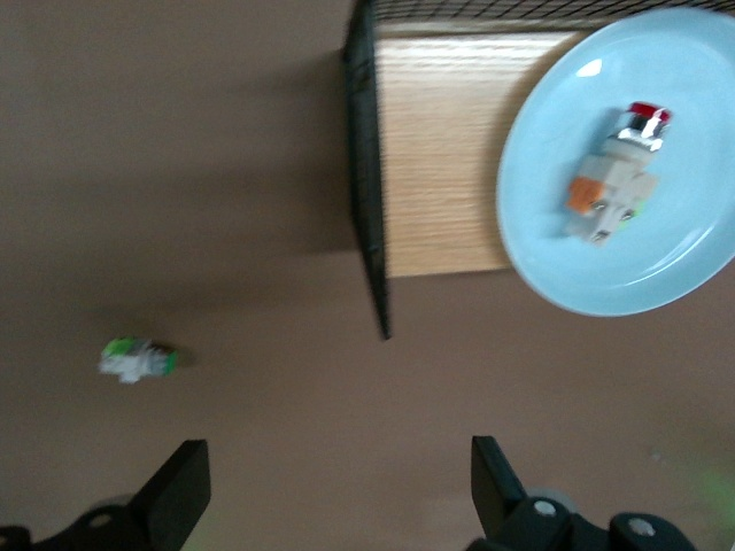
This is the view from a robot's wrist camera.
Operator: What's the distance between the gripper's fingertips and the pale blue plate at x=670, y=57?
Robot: 287 millimetres
